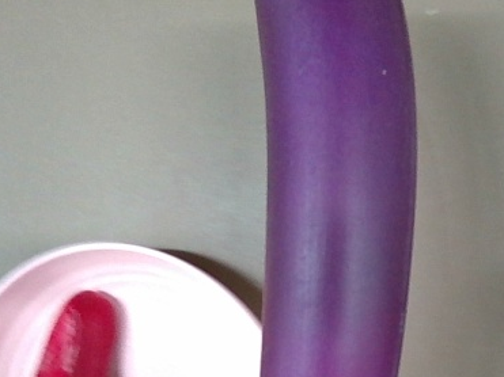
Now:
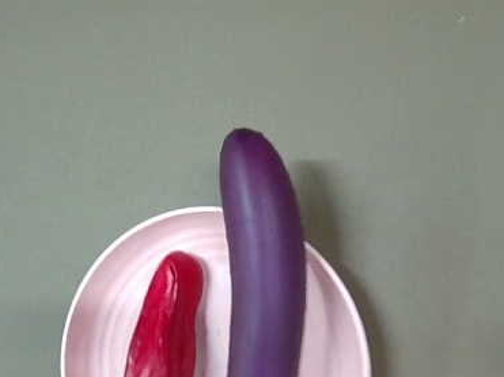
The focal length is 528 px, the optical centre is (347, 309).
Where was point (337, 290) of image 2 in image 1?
hidden
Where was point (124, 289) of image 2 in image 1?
[27, 330]
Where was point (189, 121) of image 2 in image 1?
[100, 131]
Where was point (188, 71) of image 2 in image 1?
[97, 68]
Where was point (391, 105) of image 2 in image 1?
hidden
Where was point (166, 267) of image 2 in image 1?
[67, 314]
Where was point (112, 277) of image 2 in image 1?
[10, 317]
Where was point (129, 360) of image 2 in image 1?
out of view
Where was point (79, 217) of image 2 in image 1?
out of view
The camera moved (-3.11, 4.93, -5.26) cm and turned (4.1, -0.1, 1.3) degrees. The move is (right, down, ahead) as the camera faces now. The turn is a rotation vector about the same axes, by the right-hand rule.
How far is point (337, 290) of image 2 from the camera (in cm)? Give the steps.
In image 1: hidden, so can't triangulate
Depth by eye ≈ 29.9 cm
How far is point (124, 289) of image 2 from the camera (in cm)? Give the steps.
In image 1: (27, 330)
Lens distortion: small
With the camera's turn undone = (27, 330) rotated by (-4.1, 0.1, -1.3) degrees = (27, 375)
Shift in x = 27 - 124 = -97 px
Pixels from centre = 27 - 347 = -320 px
Depth = (focal length × move right - pixels from centre × move ahead) / shift = (528 × (-3.11) - (-320) × (-5.26)) / (-97) = (-1642.08 - 1683.2) / (-97) = -3325.28 / (-97) = 34.3 cm
